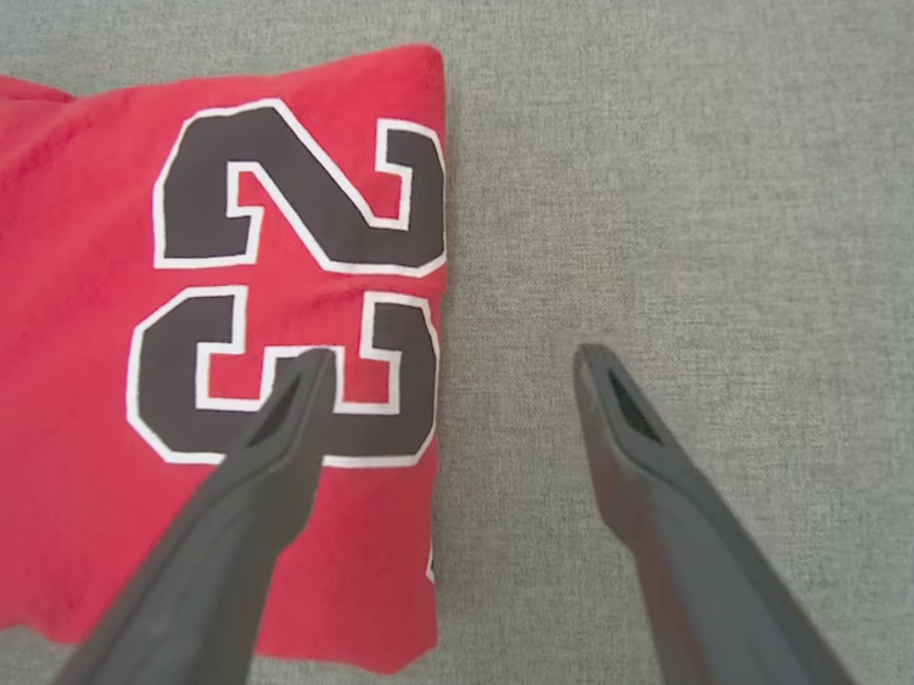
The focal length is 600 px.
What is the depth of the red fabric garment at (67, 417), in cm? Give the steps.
Real size ~ 14.8 cm
Edges: (62, 640), (76, 99)
Size in the image = sqrt((76 - 62)**2 + (640 - 99)**2) = 541 px
Depth = focal length * real size / size in the image = 600 * 14.8 / 541 = 16.4 cm
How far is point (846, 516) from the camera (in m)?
0.154
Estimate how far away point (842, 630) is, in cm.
15.0
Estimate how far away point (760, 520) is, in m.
0.156
